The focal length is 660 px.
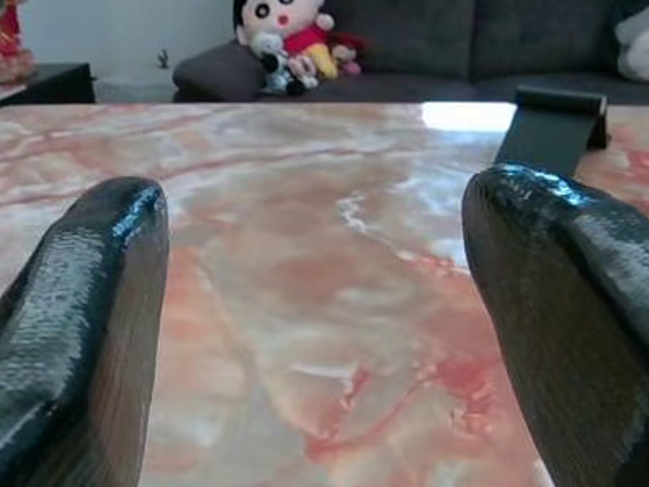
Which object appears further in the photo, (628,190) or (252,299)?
(628,190)

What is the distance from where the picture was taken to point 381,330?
0.371m

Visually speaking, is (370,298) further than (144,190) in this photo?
Yes

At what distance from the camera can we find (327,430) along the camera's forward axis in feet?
0.981

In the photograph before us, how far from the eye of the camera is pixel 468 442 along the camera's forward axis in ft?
0.962

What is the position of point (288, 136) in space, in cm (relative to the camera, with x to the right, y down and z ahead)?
(-4.0, -11.3, 70.6)

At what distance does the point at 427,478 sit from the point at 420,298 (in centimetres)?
14.2

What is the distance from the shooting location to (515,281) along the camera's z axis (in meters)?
0.087

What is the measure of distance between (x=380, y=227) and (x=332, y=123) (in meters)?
0.283

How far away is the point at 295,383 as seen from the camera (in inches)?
12.95

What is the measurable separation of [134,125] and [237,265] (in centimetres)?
40.1

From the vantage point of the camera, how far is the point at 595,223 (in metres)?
0.075

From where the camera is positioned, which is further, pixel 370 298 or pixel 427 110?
pixel 427 110

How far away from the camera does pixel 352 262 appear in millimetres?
443

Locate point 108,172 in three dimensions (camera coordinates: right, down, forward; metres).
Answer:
(-0.207, -0.068, 0.616)

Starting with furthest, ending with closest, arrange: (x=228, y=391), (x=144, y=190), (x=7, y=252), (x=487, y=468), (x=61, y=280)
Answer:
(x=7, y=252) → (x=228, y=391) → (x=487, y=468) → (x=144, y=190) → (x=61, y=280)

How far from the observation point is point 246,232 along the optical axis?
0.489 metres

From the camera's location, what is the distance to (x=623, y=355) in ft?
0.214

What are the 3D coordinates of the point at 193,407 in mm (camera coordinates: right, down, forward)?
(-63, 79, 312)

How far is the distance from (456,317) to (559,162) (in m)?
0.251

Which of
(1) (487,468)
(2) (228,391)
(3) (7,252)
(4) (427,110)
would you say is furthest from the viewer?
(4) (427,110)

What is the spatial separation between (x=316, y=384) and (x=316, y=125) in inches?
18.15

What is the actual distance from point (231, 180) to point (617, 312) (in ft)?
1.771
